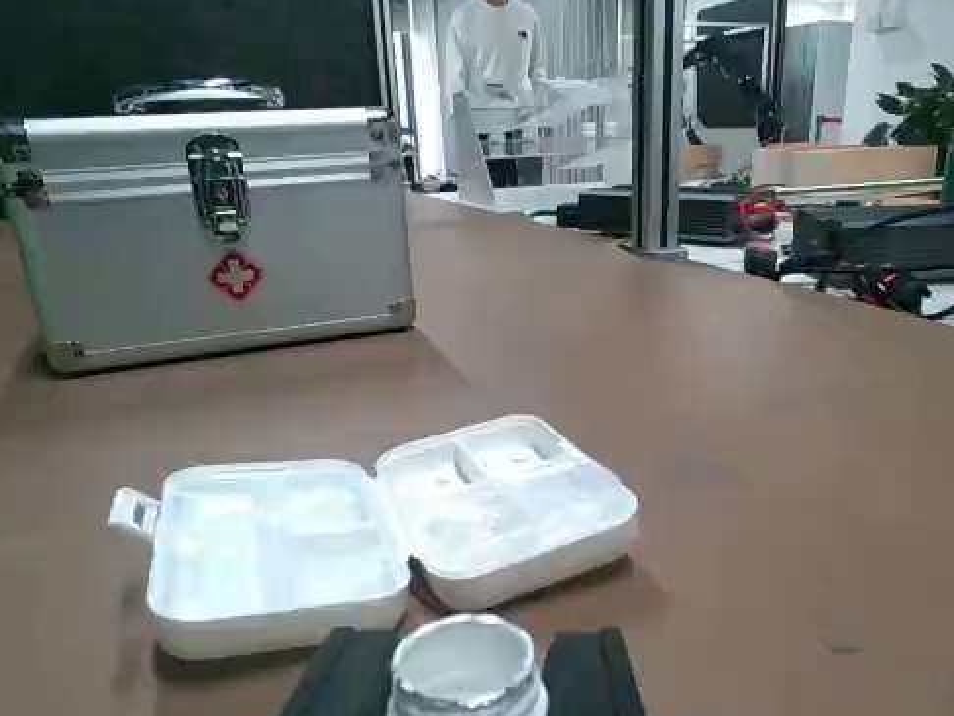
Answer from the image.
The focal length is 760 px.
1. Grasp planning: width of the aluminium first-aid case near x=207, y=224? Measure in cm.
Somewhere near 15.2 centimeters.
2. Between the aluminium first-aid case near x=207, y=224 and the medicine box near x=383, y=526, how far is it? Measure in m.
Close to 0.322 meters.
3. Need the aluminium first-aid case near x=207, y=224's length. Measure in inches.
I'd guess 9.5 inches.
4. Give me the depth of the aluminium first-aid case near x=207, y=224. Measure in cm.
Somewhere near 49.2 centimeters.
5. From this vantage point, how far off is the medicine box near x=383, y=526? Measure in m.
0.266 meters or so.
